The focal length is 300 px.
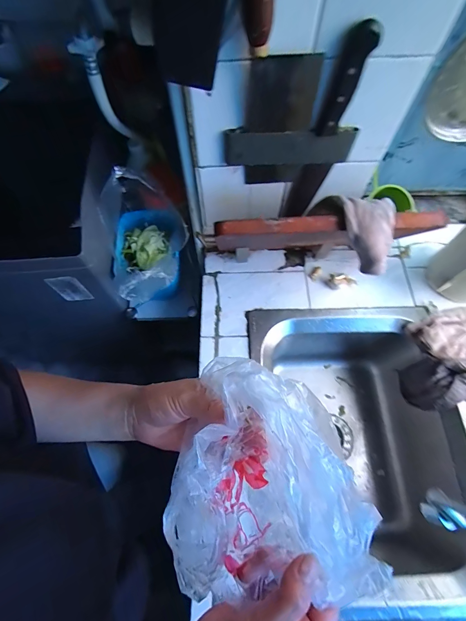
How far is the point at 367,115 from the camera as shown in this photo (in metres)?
0.425

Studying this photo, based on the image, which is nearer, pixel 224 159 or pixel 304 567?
pixel 304 567

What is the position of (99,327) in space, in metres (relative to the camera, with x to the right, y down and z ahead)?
(-0.352, 0.045, 0.802)

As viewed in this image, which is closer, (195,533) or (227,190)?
(195,533)

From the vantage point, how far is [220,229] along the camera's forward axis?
1.447 ft

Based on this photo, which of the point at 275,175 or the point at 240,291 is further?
the point at 240,291

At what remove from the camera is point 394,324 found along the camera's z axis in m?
0.620

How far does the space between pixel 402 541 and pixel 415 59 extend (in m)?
0.801

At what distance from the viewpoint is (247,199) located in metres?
0.572

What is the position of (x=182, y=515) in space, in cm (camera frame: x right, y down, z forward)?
(-4.2, 17.3, 25.6)

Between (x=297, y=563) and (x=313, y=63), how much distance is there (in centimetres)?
48.7

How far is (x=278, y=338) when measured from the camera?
632 millimetres

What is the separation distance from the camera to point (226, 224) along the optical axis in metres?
0.436

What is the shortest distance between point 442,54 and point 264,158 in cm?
30.5

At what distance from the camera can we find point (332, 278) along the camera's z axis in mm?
642

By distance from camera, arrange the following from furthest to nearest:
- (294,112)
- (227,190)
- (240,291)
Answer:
(240,291)
(227,190)
(294,112)

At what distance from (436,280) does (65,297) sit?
79.2cm

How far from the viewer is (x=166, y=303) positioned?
0.812 metres

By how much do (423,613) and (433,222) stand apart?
567 mm

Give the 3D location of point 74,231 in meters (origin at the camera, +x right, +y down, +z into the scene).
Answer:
(-0.303, -0.152, 0.580)

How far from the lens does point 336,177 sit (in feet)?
1.721

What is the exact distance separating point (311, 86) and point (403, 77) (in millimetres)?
116

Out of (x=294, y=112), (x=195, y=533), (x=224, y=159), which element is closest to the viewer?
(x=195, y=533)
